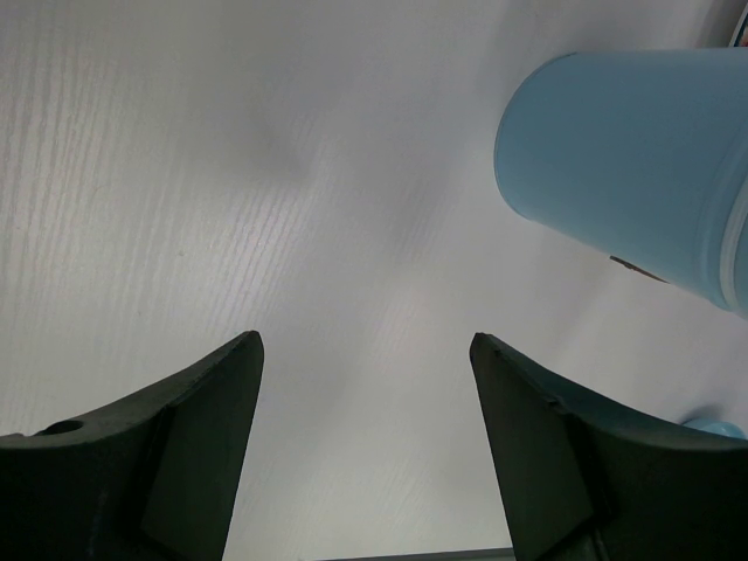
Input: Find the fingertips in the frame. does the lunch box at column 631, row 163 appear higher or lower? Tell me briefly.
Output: The lunch box at column 631, row 163 is higher in the frame.
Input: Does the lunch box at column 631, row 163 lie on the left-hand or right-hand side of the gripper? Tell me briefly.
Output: Right!
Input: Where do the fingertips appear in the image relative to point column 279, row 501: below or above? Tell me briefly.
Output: In the image, the fingertips are above point column 279, row 501.
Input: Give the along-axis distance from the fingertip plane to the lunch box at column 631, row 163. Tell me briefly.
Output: Still 86 mm.
